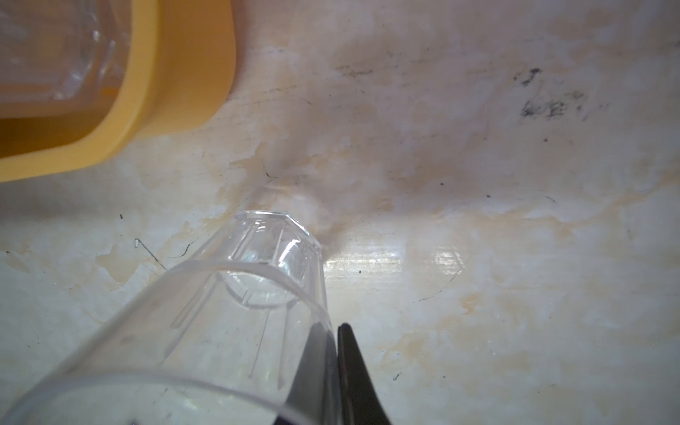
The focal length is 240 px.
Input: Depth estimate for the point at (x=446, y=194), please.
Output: ~13.2 cm
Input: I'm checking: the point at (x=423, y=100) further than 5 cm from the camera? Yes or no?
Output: yes
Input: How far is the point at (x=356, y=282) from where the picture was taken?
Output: ~15.6 cm
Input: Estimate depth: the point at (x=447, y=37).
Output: ~11.4 cm
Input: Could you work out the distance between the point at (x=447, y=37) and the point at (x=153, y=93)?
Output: ~12.4 cm
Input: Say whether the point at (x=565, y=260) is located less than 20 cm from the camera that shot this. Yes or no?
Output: yes
